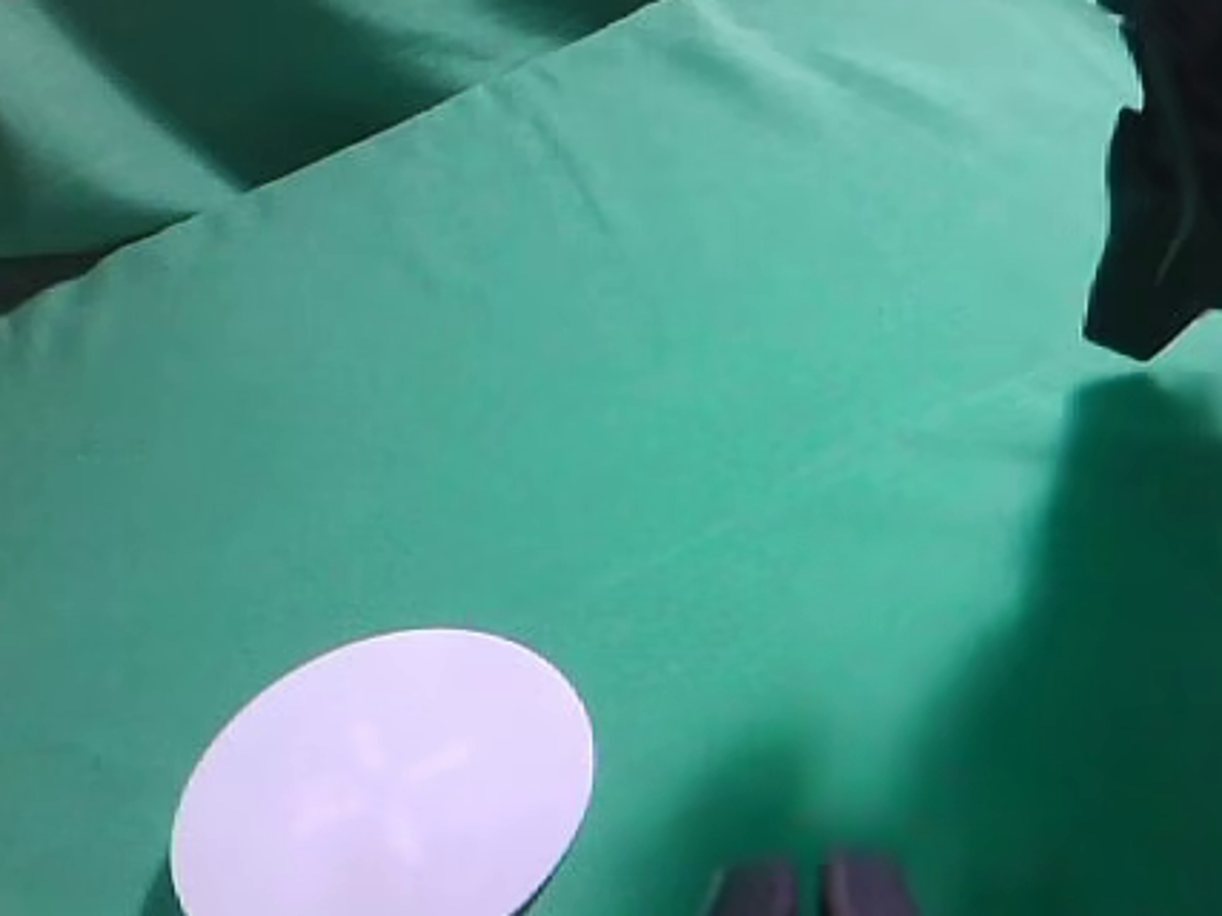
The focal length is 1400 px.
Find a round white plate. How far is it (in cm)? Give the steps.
Pixel: (382, 802)
Opposite edges: (181, 908), (583, 707)
Size in the image = √((583 - 181)² + (908 - 707)²) = 449 px
True size ≈ 11.8 cm
Depth = focal length × true size / size in the image = 1400 × 11.8 / 449 = 36.8 cm
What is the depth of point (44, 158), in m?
0.64
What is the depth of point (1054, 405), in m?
0.44
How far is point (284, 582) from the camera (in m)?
0.48
